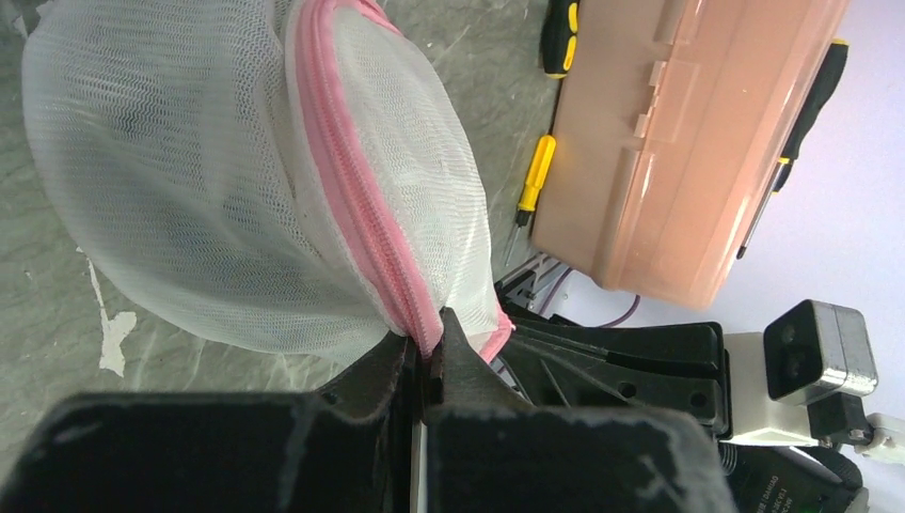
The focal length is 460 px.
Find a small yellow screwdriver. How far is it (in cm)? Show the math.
Pixel: (544, 149)
Endpoints: (508, 264), (549, 134)
Size in the image = √((549 - 508)² + (264 - 134)²) = 136 px
Real size ≈ 15.5 cm
Depth = focal length · real size / size in the image = 460 · 15.5 / 136 = 52.4 cm
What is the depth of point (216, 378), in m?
0.260
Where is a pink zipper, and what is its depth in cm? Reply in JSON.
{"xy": [371, 232], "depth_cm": 11.0}
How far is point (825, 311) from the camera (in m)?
0.210
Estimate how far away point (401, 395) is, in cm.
7.8
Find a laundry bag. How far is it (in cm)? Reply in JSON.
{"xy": [250, 143], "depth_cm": 11.5}
